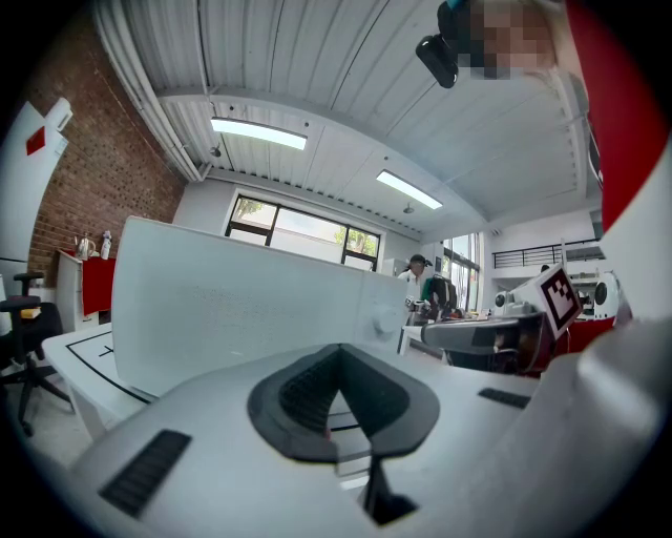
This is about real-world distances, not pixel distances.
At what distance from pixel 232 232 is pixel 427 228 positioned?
4581 mm

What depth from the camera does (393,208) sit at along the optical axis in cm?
322.5

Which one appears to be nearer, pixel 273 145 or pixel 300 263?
pixel 300 263

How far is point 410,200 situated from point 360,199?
98.7cm

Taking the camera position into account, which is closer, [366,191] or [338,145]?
[338,145]

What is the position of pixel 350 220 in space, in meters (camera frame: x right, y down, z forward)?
(0.301, -1.091, 3.503)

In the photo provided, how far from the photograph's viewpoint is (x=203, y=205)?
93.01 inches

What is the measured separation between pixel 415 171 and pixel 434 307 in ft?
10.890

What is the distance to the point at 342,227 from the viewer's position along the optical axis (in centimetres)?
367.8

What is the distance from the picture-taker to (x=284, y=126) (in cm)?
157.9

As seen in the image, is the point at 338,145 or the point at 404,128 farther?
the point at 338,145

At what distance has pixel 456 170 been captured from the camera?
174.4 cm

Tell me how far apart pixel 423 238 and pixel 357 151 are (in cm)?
308.4

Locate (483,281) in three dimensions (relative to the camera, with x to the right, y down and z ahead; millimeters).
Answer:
(6133, 547, 5221)

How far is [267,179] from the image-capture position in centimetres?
274.4

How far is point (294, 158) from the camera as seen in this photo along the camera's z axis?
7.119 ft

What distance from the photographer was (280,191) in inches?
111.75
